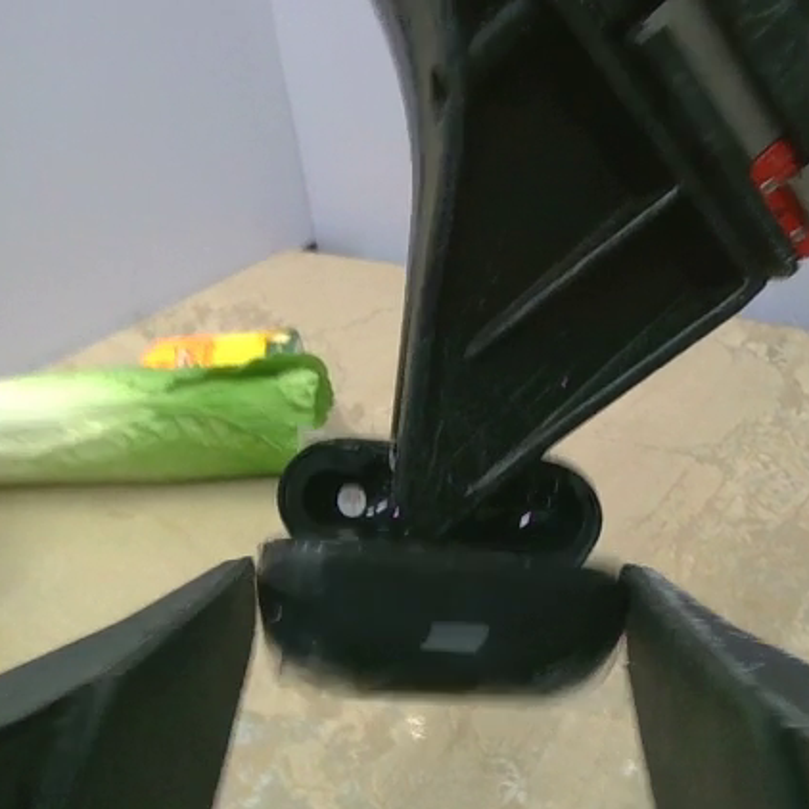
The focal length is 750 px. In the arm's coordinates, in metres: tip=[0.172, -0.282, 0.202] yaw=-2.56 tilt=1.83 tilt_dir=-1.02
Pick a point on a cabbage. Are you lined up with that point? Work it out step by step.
Cabbage: pixel (106, 422)
Where the gripper would land if lowered straight down: below the image
Offset right in the image: about -0.240 m
Offset up in the image: about 0.309 m
Image right, in the arm's axes = (cos(yaw), sin(yaw)) = (cos(-2.56), sin(-2.56)) = (-0.836, -0.549)
Image up, in the arm's axes = (-sin(yaw), cos(yaw)) = (0.549, -0.836)
Move = offset right * image right + offset up * image up = -0.240 * (-0.836, -0.549) + 0.309 * (0.549, -0.836) = (0.370, -0.127) m
Target = tip + move = (0.172, -0.282) + (0.370, -0.127) = (0.542, -0.409) m
Distance to move = sqrt(0.370^2 + (-0.127)^2) = 0.391 m
Lined up (within 0.02 m)? 0.391 >= 0.02, so no
